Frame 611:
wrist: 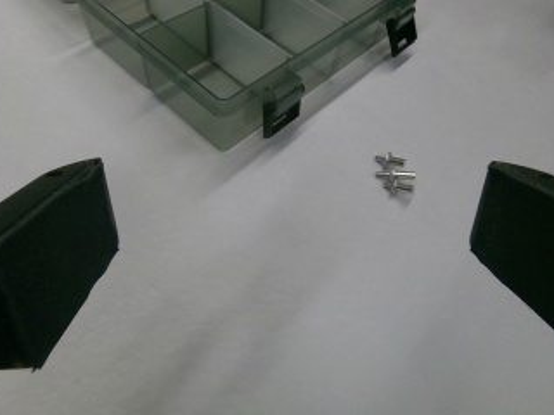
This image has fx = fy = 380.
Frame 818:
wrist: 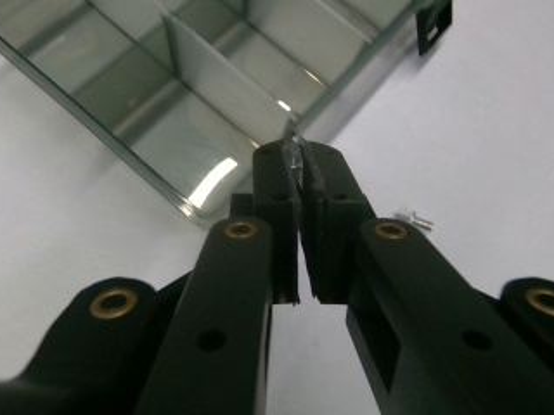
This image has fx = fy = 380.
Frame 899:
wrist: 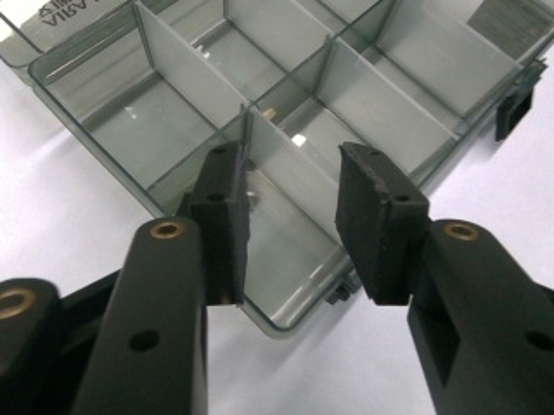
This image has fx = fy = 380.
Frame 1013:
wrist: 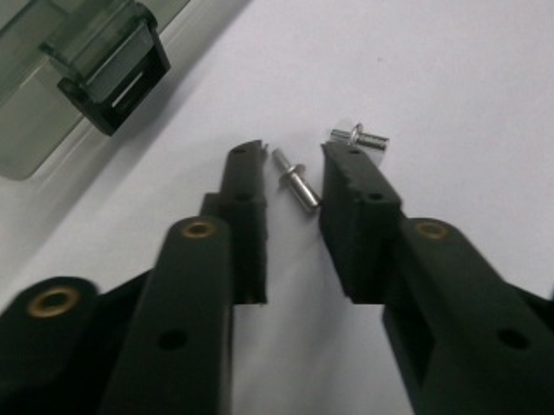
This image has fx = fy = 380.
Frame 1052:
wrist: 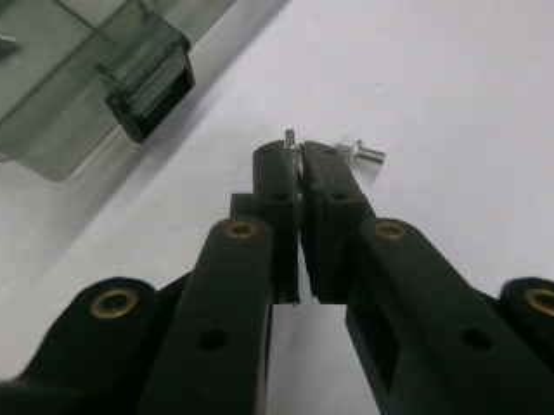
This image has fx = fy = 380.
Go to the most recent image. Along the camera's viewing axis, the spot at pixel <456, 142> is 13.8 centimetres out.
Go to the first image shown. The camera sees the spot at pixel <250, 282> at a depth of 17.2 centimetres.
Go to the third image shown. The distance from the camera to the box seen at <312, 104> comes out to 18.6 centimetres.
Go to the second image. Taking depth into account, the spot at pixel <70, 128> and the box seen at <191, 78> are 5.9 centimetres apart.
